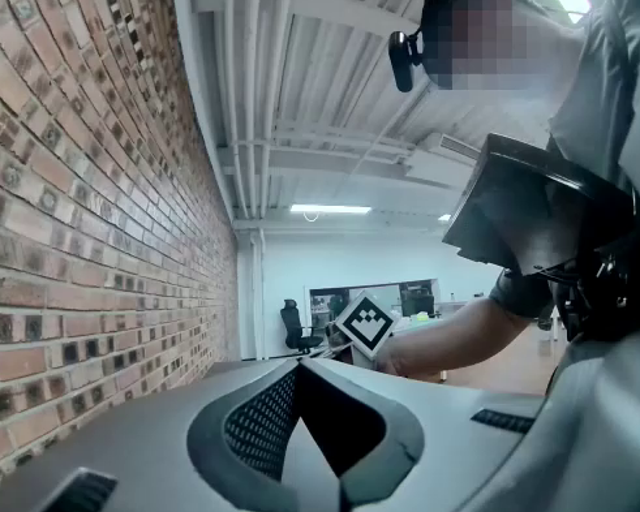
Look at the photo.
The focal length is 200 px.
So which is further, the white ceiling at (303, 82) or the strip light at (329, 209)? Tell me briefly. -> The strip light, by depth.
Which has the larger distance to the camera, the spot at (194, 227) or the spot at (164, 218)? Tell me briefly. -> That would be the spot at (194, 227).
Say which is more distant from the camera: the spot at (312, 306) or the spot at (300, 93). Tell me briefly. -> I think the spot at (312, 306).
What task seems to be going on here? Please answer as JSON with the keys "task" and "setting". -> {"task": "a person wearing equipment seems to be handling or testing a device with a patterned marker on it", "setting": "indoor office or workshop"}
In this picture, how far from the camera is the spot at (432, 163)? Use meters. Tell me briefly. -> It's roughly 2.29 meters from the lens.
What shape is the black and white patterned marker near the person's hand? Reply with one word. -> Square
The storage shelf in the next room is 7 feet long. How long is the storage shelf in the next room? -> 7 feet long
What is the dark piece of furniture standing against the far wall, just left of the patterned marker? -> It is a black office chair.
